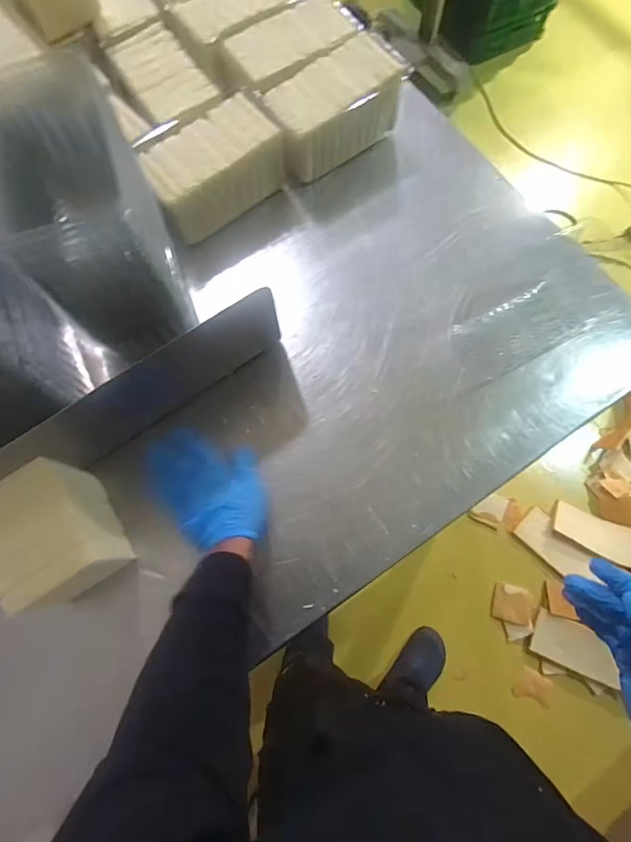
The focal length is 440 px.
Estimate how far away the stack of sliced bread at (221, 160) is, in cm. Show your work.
Endpoints: (161, 205), (280, 130)
Physical size ≈ 20.3 cm
Apparent size = sqrt((280 - 161)^2 + (205 - 130)^2) = 141 px
Distance = focal length * physical size / apparent size = 440 * 20.3 / 141 = 63.3 cm
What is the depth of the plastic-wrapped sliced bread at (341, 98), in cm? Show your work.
Endpoints: (284, 141), (403, 67)
Physical size ≈ 20.8 cm
Apparent size = sqrt((403 - 284)^2 + (141 - 67)^2) = 140 px
Distance = focal length * physical size / apparent size = 440 * 20.8 / 140 = 65.4 cm
